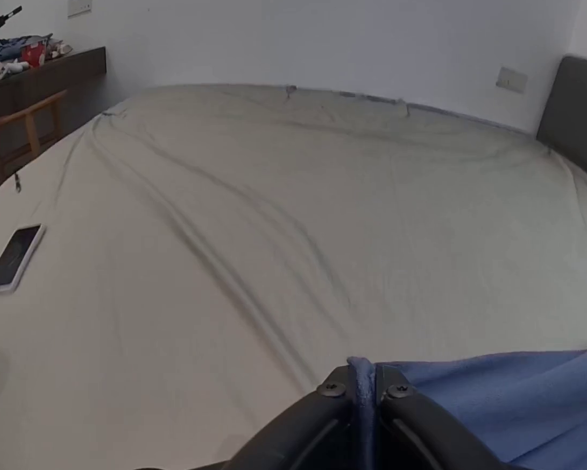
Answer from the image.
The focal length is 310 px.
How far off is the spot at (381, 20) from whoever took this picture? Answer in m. 1.060
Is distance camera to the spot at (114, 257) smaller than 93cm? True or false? True.
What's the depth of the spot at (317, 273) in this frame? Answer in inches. 14.8
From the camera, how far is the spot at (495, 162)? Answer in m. 0.760
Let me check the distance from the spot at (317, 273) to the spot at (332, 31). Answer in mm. 1179
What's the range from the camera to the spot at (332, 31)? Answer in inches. 44.0
